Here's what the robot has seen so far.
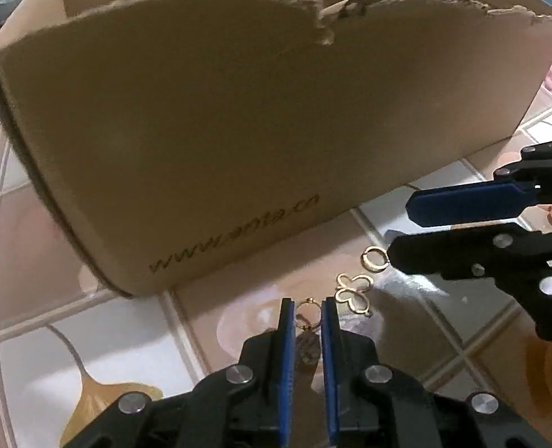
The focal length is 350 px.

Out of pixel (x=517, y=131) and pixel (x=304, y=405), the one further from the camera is pixel (x=517, y=131).
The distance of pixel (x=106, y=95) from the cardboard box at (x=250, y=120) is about 4.1 cm.
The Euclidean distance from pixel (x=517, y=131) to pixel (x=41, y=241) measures 34.4 cm.
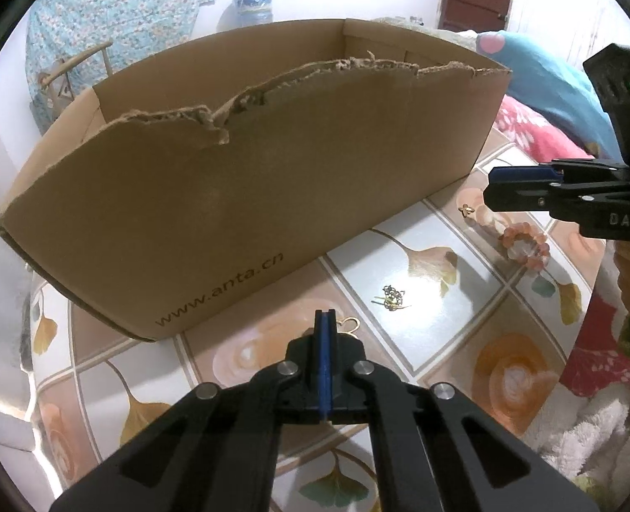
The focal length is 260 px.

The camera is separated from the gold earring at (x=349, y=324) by 13.2 cm.
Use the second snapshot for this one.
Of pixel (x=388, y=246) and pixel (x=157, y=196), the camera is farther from pixel (x=388, y=246).
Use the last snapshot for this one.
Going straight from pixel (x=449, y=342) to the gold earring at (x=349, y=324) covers 5.8 cm.
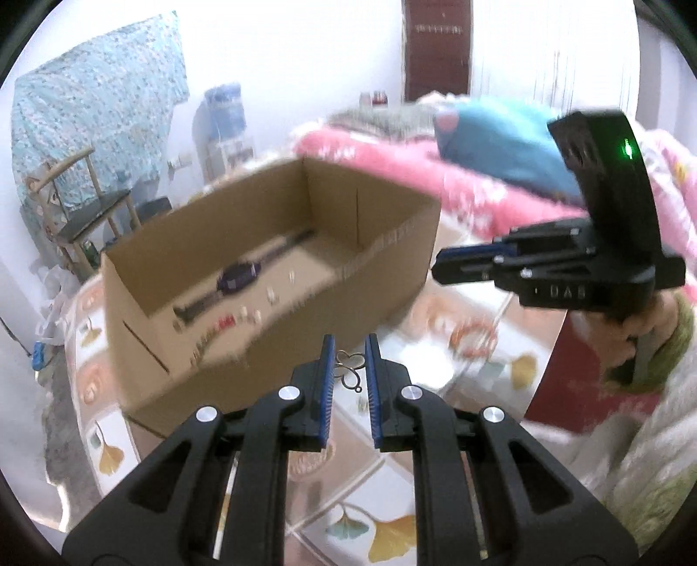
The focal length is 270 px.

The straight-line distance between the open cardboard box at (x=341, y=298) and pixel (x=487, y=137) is 51.0 cm.
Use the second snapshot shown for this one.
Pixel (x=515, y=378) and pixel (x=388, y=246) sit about 12.0 cm from each other.
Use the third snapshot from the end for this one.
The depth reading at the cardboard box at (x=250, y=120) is 9.3 cm.
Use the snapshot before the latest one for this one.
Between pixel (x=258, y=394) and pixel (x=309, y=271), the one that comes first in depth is pixel (x=258, y=394).
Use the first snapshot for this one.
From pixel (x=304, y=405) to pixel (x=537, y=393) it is 10.7 cm.
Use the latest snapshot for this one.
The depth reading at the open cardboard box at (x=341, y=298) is 18.6 cm.
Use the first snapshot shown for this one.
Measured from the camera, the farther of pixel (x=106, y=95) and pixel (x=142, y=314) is pixel (x=142, y=314).
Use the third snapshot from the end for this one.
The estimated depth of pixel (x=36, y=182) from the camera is 7.4 cm.
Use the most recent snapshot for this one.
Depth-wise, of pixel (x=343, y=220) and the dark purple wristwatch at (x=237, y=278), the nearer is the dark purple wristwatch at (x=237, y=278).
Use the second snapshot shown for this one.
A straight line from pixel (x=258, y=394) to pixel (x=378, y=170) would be 11.0 cm long.
